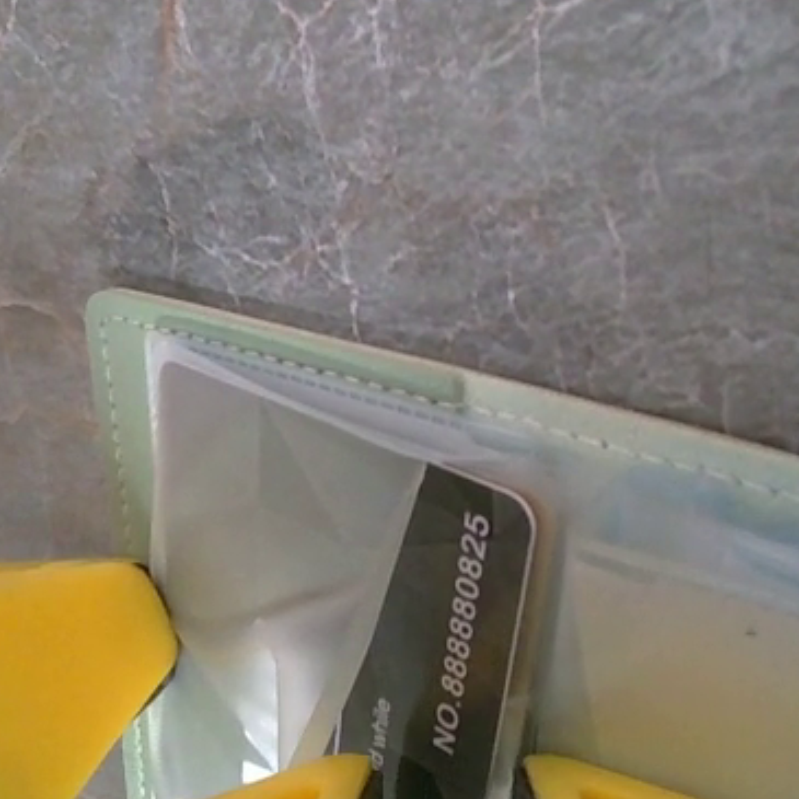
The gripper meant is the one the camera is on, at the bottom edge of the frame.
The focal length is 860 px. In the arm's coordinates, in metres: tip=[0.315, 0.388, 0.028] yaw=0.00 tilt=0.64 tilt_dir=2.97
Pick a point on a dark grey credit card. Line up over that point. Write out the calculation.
Dark grey credit card: pixel (425, 703)
Where the gripper would land: (464, 776)
Error right in the picture ≈ -0.006 m
Error up in the picture ≈ 0.007 m
Picture right, in the arm's axes = (cos(yaw), sin(yaw)) = (cos(0.00), sin(0.00)) = (1.000, 0.000)
Picture up, in the arm's axes = (-sin(yaw), cos(yaw)) = (0.000, 1.000)
Move = error right × picture right + error up × picture up = -0.006 × (1.000, 0.000) + 0.007 × (0.000, 1.000) = (-0.006, 0.007) m
New position = tip + move = (0.315, 0.388) + (-0.006, 0.007) = (0.309, 0.395) m
Distance to move = √((-0.006)² + 0.007²) = 0.009 m
Lined up to begin with (within 0.02 m)? 0.009 < 0.02, so yes
